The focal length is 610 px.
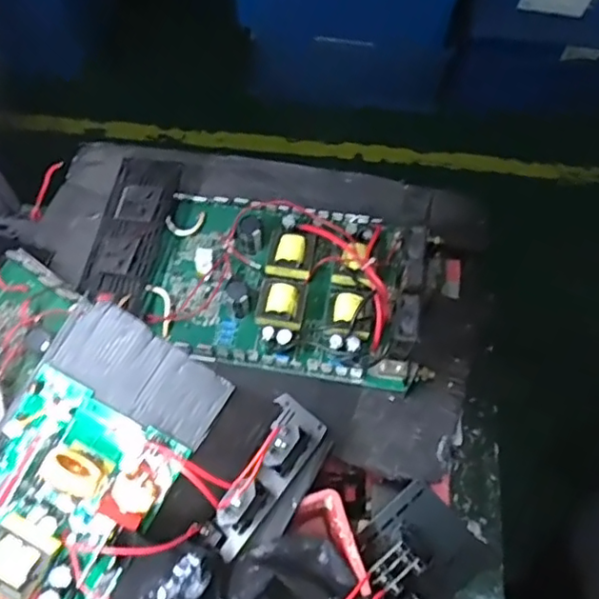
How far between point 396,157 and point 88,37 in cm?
128.0

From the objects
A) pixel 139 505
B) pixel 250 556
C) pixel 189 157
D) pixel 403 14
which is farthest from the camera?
pixel 403 14

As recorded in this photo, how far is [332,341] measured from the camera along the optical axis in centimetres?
57.5

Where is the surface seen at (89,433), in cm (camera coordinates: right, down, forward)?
(-15.9, 10.1, 46.1)

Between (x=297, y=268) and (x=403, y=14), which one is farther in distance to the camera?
(x=403, y=14)

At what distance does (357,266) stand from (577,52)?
58.77 inches

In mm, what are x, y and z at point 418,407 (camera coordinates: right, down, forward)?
(113, 102, 579)

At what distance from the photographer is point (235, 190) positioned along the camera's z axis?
67.6 centimetres

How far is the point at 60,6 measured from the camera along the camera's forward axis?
6.962 feet

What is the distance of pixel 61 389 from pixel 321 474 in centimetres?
24.7

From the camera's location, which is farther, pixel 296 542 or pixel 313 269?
pixel 313 269

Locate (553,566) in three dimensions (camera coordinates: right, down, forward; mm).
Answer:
(271, 284, 651)

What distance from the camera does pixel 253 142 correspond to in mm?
1885

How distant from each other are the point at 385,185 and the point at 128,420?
1.295 feet

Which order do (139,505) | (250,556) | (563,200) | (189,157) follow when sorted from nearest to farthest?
(139,505) → (250,556) → (189,157) → (563,200)

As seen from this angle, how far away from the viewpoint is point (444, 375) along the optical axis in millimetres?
598

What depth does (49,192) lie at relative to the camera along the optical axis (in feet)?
2.36

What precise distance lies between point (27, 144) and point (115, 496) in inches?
68.24

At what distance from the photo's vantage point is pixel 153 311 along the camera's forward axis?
0.62 metres

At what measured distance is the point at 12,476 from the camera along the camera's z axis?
1.472 ft

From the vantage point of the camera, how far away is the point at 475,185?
73.48 inches

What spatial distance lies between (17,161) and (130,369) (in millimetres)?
1671

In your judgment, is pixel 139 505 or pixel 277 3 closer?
pixel 139 505
